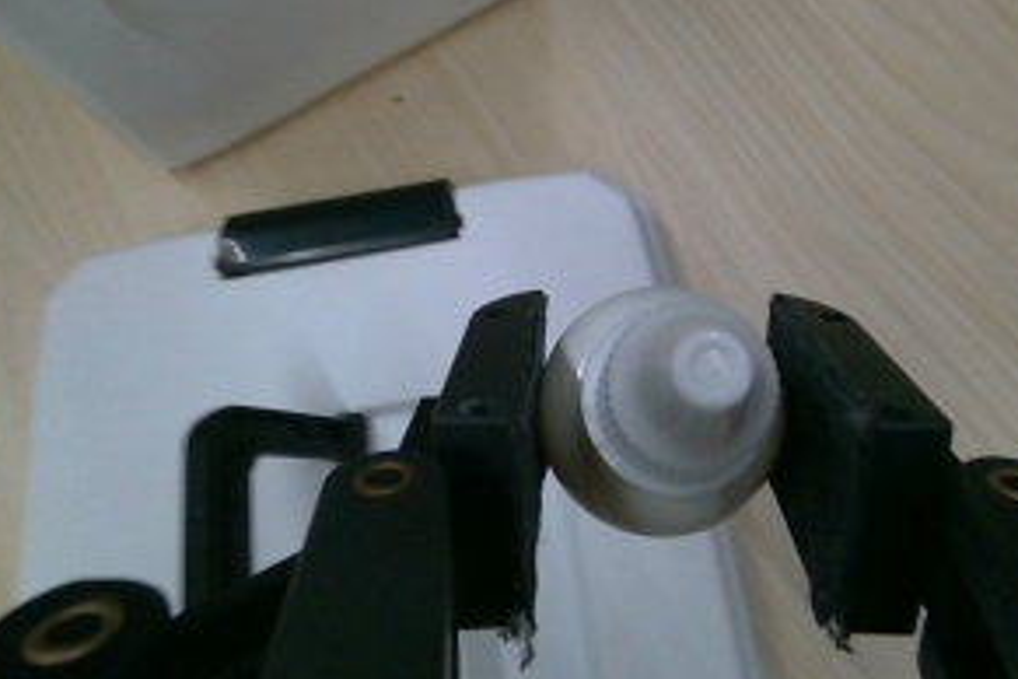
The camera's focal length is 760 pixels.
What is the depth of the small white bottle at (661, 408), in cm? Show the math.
Actual size ≈ 2.8 cm
Endpoints: (661, 288), (661, 533)
Size in the image = 533 − 288 = 245 px
Depth = focal length × actual size / size in the image = 760 × 2.8 / 245 = 8.7 cm
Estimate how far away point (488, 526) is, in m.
0.076
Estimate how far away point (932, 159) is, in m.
0.255
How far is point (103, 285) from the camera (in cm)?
21.3
